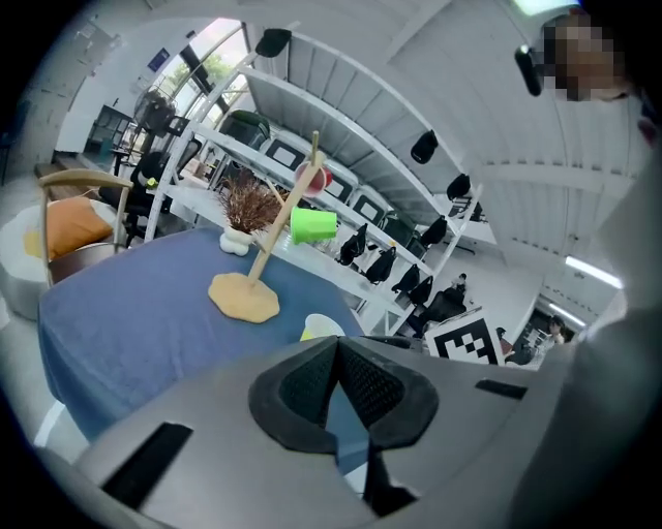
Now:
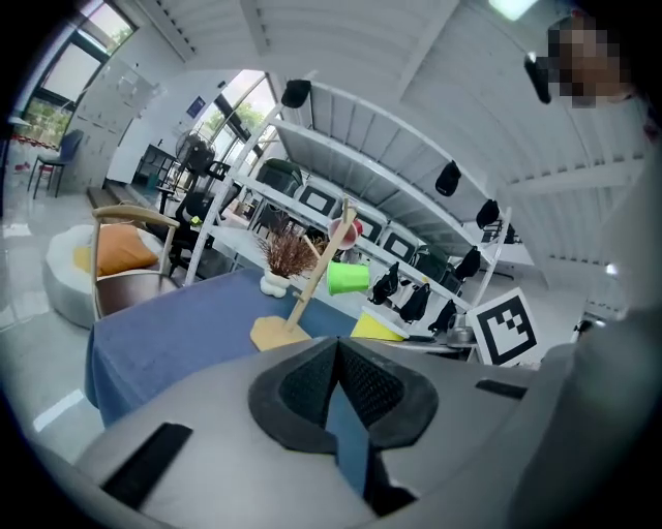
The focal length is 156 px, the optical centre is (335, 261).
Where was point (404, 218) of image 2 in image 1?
[376, 182]
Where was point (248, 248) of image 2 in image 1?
[208, 207]
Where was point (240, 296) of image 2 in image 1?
[198, 253]
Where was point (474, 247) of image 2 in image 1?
[441, 216]
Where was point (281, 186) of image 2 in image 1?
[247, 139]
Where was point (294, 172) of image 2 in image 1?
[261, 124]
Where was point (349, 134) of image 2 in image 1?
[326, 90]
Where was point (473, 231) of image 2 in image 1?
[442, 202]
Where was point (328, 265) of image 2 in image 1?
[292, 211]
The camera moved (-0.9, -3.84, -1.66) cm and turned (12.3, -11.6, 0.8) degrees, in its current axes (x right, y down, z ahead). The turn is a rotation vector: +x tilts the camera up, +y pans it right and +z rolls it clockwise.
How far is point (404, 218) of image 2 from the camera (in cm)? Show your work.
Match in image 1: (376, 182)
Lens distortion: small
Without the rotation = (376, 182) rotated by (-12.3, 11.6, -0.8) degrees = (406, 216)
Shift in x = 406 - 404 = 2 px, too small to triangulate
Estimated depth ≈ 130.2 cm
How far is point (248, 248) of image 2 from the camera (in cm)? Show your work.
Match in image 1: (208, 207)
Lens distortion: too large to triangulate
Estimated depth ≈ 87.5 cm
